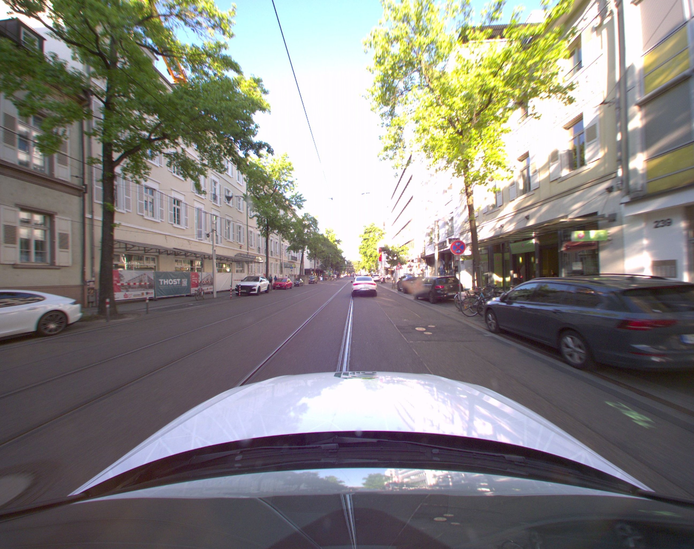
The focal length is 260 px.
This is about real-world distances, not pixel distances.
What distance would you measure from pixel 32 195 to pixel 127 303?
6697mm

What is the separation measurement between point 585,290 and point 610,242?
22.9 ft

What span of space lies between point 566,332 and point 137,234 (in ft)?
72.2

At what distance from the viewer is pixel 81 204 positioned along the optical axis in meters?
13.5

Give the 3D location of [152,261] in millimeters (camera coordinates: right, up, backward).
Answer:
(-14331, 805, -18658)

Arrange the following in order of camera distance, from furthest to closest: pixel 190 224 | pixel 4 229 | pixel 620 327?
pixel 190 224
pixel 4 229
pixel 620 327

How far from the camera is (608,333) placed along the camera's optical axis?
370 cm

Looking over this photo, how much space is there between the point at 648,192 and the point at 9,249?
2307 cm

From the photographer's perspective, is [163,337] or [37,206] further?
[37,206]

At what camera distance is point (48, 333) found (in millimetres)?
7501

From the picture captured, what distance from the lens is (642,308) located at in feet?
11.3

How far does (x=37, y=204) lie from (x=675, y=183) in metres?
23.4

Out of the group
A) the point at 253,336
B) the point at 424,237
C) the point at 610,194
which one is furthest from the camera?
the point at 424,237

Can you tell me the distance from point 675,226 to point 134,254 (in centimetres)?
2508

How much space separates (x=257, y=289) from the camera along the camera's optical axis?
22824 millimetres

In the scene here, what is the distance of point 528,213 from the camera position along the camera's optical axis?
42.4 ft

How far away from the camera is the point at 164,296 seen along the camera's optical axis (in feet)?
61.3

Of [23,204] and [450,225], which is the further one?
[450,225]

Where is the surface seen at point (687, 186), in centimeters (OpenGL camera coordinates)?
(849, 216, -655)

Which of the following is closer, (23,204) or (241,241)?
(23,204)

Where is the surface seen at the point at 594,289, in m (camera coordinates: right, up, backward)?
(3.80, -0.26, -4.07)

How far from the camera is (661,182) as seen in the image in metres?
7.38

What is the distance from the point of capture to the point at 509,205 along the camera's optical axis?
47.8ft
